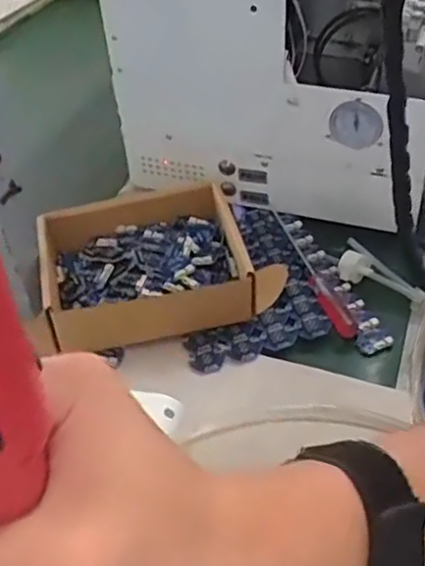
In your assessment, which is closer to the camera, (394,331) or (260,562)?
(260,562)

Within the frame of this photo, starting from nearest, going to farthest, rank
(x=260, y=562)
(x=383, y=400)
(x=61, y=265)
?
1. (x=260, y=562)
2. (x=383, y=400)
3. (x=61, y=265)

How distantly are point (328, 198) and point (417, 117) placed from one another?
0.120m

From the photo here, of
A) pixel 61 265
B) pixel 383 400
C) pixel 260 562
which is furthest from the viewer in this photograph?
pixel 61 265

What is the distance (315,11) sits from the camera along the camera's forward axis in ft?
1.976

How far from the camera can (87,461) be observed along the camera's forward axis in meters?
0.164

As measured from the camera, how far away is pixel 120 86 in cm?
60.3

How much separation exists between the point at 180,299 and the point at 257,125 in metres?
0.179

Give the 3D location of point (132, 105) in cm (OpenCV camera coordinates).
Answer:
(-7.5, -16.8, 61.2)

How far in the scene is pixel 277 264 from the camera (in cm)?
58.7

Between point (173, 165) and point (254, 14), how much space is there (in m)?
0.186

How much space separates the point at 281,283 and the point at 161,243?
0.368 feet

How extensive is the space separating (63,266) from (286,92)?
248mm

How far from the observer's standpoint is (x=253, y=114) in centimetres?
57.0

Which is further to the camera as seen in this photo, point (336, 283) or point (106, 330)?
point (336, 283)

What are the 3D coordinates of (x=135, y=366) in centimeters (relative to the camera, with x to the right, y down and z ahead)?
(-6.0, 6.5, 51.5)

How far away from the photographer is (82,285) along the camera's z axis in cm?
55.6

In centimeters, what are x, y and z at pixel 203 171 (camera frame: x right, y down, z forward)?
(-0.9, -11.1, 63.7)

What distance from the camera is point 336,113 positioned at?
0.544 m

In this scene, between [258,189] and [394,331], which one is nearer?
[394,331]

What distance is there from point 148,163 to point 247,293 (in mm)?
207

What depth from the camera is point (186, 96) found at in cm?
58.2

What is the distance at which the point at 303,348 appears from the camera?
52.3 centimetres
